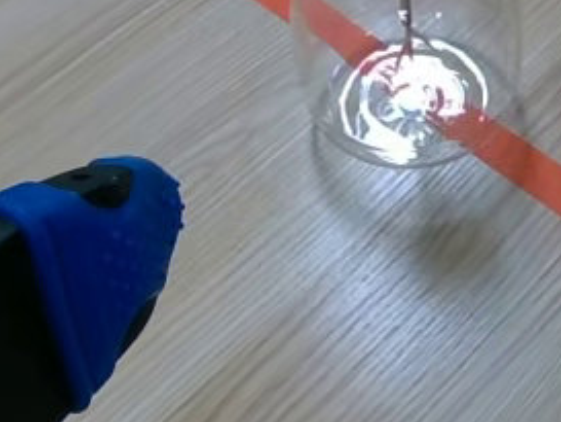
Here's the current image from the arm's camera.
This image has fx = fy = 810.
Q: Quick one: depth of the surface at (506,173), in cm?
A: 32.9 cm
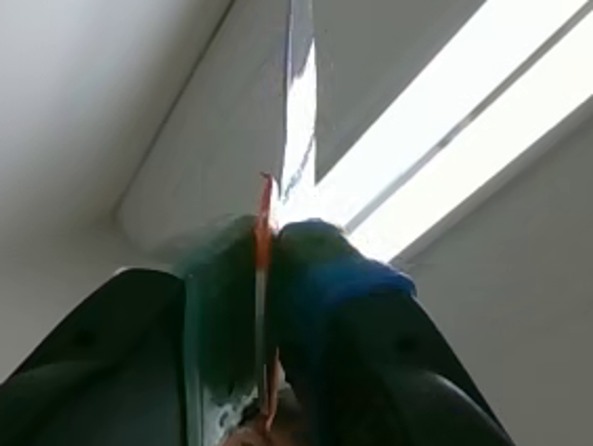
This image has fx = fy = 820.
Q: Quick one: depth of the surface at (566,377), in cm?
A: 167.0 cm
